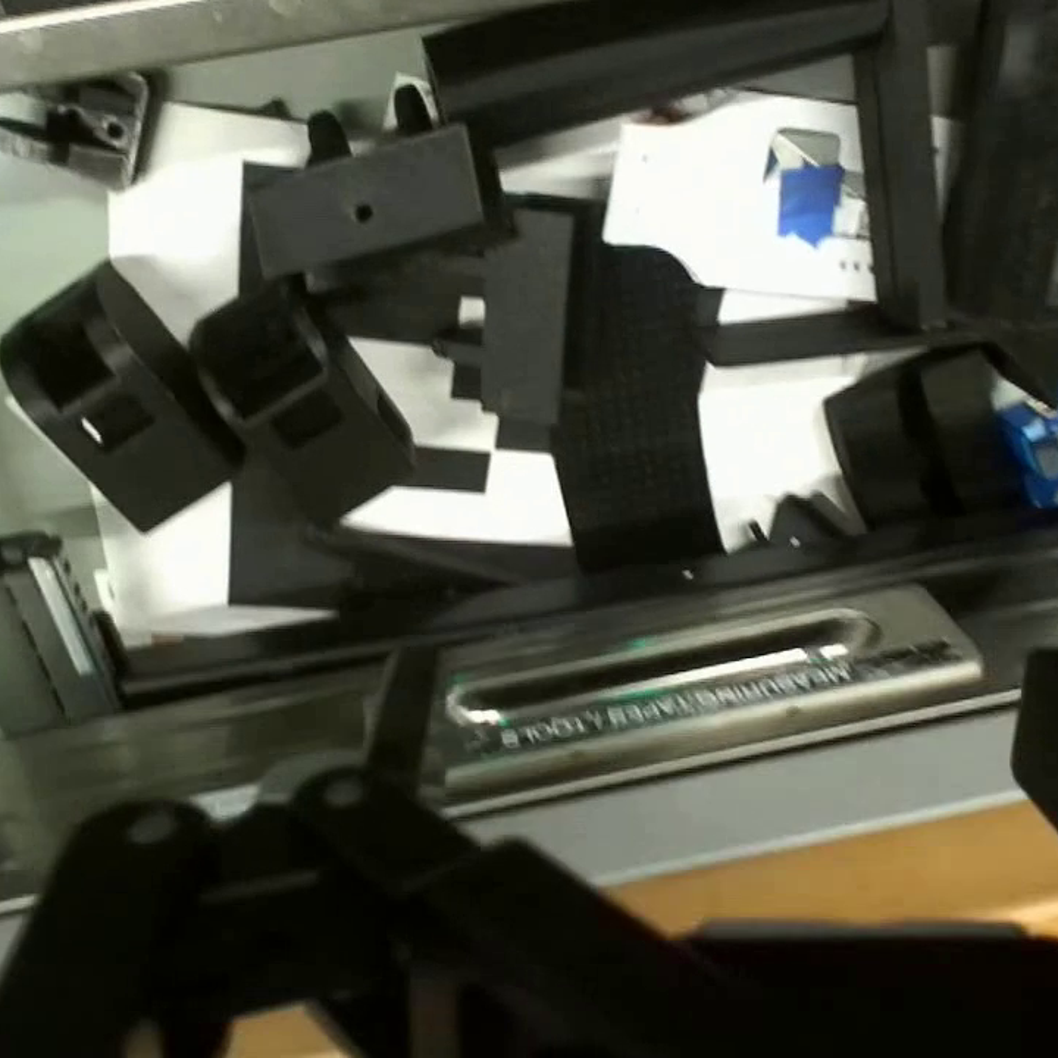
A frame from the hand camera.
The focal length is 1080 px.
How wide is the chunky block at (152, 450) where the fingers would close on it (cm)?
about 5.6cm

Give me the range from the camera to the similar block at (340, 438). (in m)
about 0.388m

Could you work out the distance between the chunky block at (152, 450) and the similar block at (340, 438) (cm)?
about 6.5cm

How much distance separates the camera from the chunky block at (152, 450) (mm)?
about 379mm

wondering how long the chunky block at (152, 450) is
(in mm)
about 88mm

